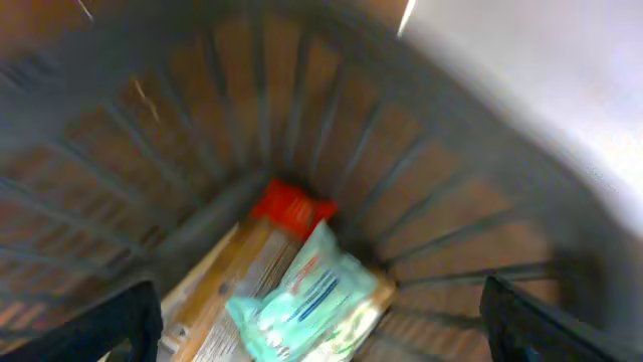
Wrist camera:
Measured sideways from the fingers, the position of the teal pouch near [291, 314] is 3.1 centimetres to the left.
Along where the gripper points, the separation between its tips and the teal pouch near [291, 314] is 16.7 centimetres.
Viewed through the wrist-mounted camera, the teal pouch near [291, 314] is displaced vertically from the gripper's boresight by 19.4 centimetres down.
